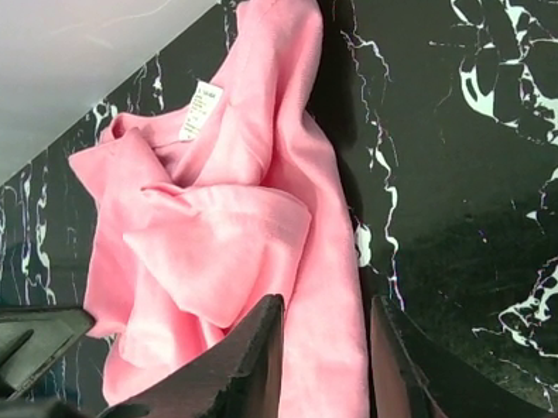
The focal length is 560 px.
(1) Can you estimate how far point x=445, y=380 is from point x=141, y=136?
[1] 25.0in
[2] 46.7in
[3] 13.4in
[4] 7.2in
Solution: 3
(2) Taking point x=335, y=397 as the closer one, how much farther is point x=141, y=136?
[1] 5.4in
[2] 32.2in
[3] 17.8in
[4] 9.8in
Solution: 1
(3) How much more depth does point x=81, y=30 have than point x=411, y=51?
[1] 9.5in
[2] 5.0in
Solution: 2
(4) Tell me the distance from the viewpoint to point x=445, y=380.
[1] 3.4in
[2] 1.7in
[3] 0.9in
Solution: 1
(5) In terms of distance to the camera, which is greater: point x=36, y=174 or point x=468, y=407?
[1] point x=468, y=407
[2] point x=36, y=174
Solution: 2
(6) How long would a straight line from point x=468, y=407 to point x=36, y=174 be?
[1] 22.2in
[2] 11.0in
Solution: 1
